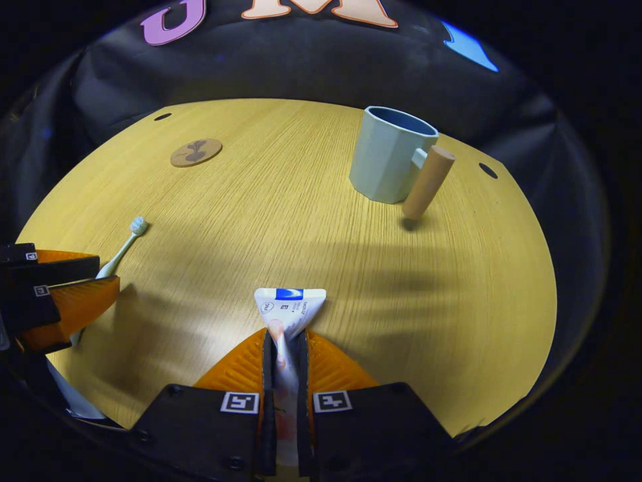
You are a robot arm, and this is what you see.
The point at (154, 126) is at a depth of 33 cm.
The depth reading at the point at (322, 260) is 18 cm.
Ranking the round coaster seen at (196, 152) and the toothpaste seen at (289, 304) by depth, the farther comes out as the round coaster.
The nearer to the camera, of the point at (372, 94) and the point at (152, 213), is the point at (152, 213).
